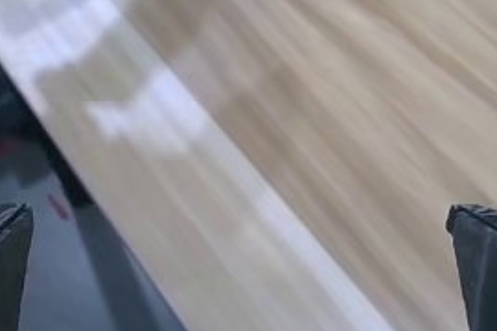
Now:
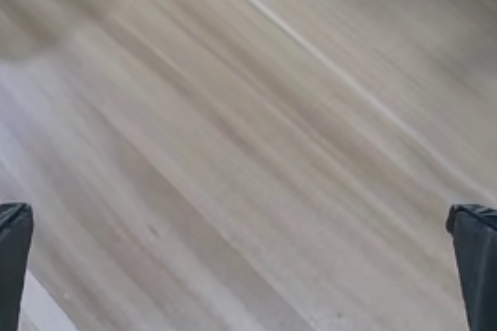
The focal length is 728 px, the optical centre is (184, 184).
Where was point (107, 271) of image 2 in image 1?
[443, 300]
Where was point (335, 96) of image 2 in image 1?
out of view
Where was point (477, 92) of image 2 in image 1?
out of view
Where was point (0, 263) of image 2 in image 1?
on the gripper
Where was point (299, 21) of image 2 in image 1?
out of view
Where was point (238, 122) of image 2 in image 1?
out of view
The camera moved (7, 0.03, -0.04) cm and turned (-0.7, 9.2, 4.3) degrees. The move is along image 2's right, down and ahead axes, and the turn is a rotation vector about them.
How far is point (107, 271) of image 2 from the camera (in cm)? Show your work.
Match in image 1: (443, 300)
Lens distortion: small
Corrected for the turn = (443, 300) rotated by (0.7, -9.2, -4.3) degrees = (324, 272)
Disparity in x = 324 - 107 = 217 px
Pixels from centre = 324 - 184 = 140 px
Depth = (focal length · move right - pixels from centre · move ahead) / disparity = (728 · 7 - 140 · (-0.04)) / 217 = (5096 - (-5.6)) / 217 = 5101.6 / 217 = 23.5 cm
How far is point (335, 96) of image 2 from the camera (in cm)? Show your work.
Match in image 1: out of view, so can't triangulate
Depth by eye ≈ 26.8 cm
